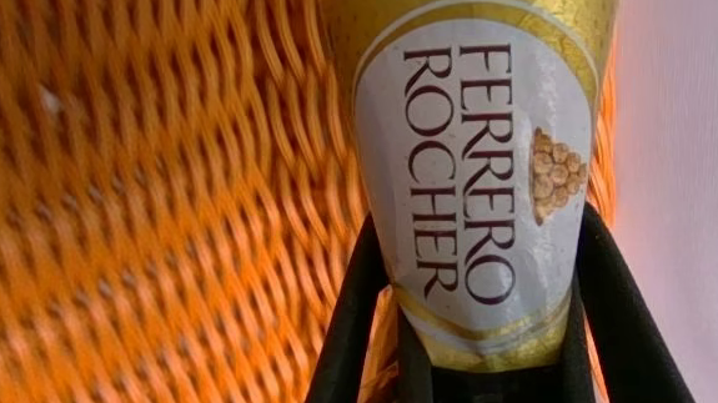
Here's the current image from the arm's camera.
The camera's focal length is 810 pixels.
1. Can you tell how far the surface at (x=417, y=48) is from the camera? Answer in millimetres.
80 mm
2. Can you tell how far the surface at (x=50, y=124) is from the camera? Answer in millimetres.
172 mm
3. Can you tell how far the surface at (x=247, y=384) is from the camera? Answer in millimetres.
223 mm
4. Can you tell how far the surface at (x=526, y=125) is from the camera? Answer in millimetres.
82 mm
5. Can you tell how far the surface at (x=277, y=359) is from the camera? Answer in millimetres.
228 mm
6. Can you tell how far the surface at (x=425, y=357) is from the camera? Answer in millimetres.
93 mm
